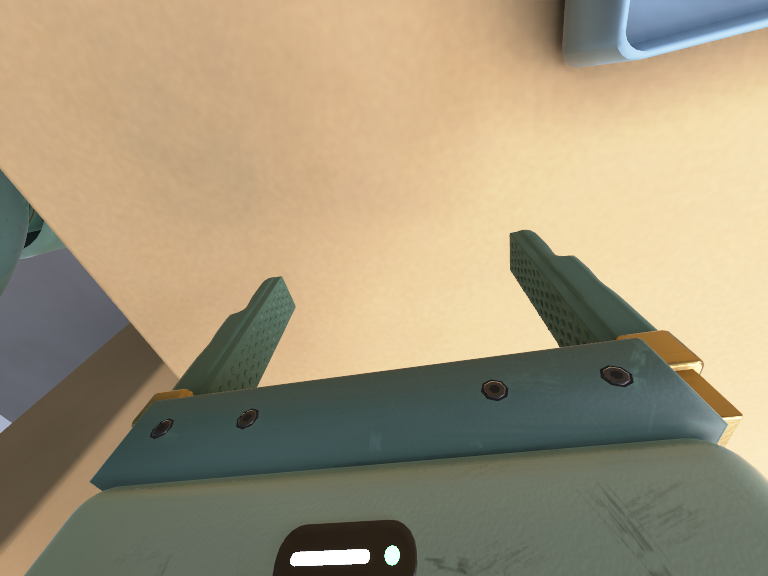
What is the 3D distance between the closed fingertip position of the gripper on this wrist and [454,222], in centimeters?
7.8

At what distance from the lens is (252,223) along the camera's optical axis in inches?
8.41

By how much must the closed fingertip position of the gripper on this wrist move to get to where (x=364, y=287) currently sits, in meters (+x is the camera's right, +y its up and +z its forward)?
(-0.020, -0.007, 0.086)

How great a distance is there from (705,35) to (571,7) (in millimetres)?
53

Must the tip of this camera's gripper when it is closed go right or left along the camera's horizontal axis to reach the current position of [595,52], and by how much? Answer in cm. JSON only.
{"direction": "right", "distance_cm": 8.2}

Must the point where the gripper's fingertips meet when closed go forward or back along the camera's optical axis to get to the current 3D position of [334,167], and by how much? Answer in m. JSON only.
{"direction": "forward", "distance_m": 0.039}

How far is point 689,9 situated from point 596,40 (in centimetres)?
6.4

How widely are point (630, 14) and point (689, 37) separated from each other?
0.158 feet

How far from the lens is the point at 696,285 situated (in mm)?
224

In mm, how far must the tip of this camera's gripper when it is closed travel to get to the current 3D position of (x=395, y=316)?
104

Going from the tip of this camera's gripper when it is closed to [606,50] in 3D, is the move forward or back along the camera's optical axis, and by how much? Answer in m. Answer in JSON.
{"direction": "back", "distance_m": 0.034}

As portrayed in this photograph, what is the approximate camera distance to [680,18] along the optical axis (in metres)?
0.141

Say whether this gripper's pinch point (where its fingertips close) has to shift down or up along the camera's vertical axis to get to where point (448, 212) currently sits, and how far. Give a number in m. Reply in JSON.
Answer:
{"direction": "up", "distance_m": 0.042}

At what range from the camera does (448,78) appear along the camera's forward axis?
164 millimetres

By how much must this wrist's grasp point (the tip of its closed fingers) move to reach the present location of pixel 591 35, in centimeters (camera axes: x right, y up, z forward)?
(7.9, 9.5, -2.8)

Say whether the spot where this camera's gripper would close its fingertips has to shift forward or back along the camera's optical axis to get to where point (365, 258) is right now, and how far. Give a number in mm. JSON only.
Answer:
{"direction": "forward", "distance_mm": 72}

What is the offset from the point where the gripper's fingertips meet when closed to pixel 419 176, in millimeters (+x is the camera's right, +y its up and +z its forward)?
(17, 62, 39)

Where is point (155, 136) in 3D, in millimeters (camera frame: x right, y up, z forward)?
(-139, 92, 186)

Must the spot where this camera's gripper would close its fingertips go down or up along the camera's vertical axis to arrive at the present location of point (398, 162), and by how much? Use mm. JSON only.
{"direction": "up", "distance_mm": 69}

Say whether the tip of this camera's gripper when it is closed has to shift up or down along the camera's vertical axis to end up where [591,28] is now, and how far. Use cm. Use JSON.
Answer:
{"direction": "up", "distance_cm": 9.7}
